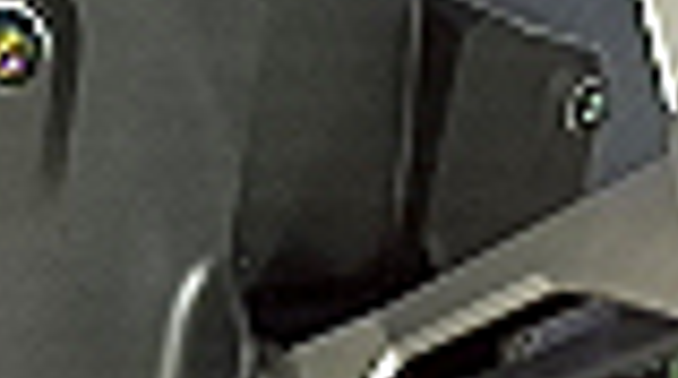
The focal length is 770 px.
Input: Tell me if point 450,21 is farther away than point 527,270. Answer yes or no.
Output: Yes
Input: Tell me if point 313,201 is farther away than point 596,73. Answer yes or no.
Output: No
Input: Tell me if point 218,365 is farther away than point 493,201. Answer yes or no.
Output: No
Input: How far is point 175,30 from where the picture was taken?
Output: Approximately 46 cm
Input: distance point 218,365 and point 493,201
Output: Approximately 31 cm
